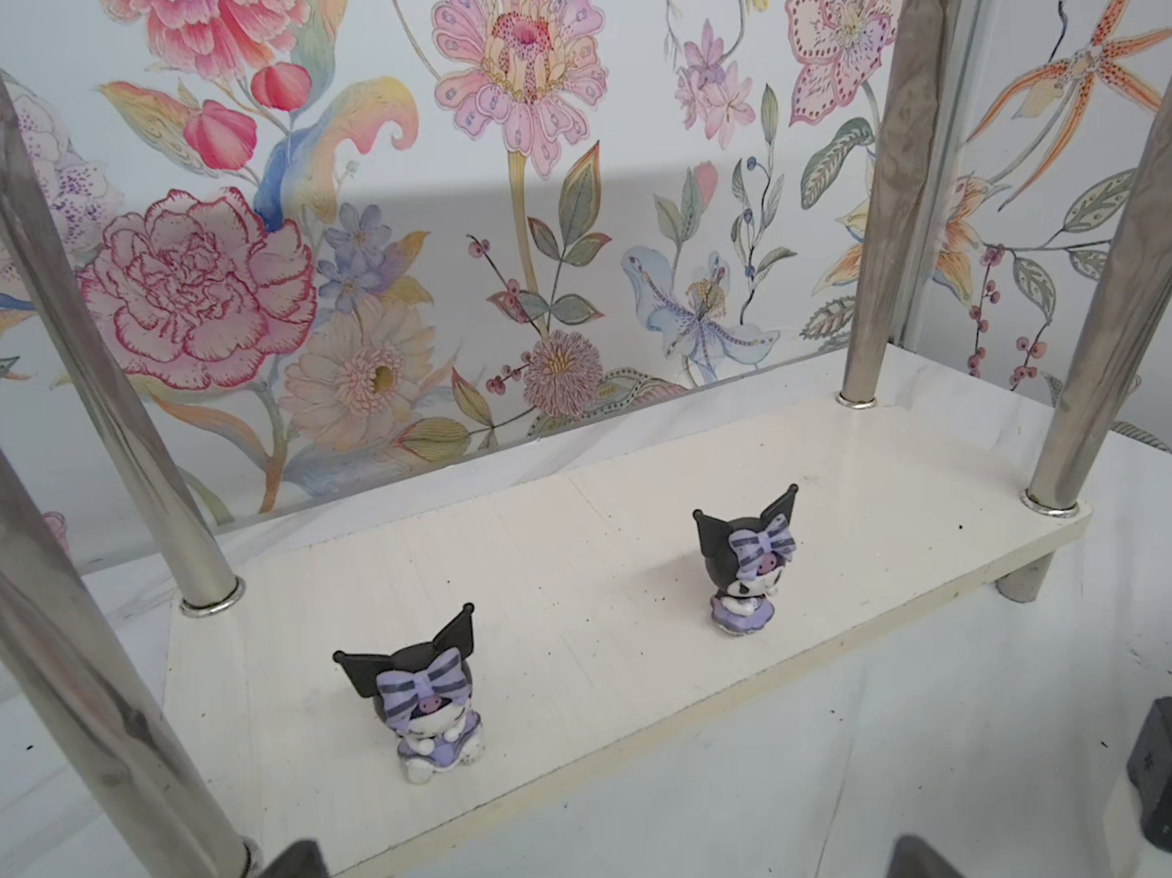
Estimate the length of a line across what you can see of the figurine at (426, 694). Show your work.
True size: about 5.1 cm
Opposite edges: (409, 646), (453, 767)
Apparent size = sqrt((453 - 409)^2 + (767 - 646)^2) = 129 px
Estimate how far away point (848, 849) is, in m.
0.294
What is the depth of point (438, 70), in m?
0.488
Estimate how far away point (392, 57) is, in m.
0.470
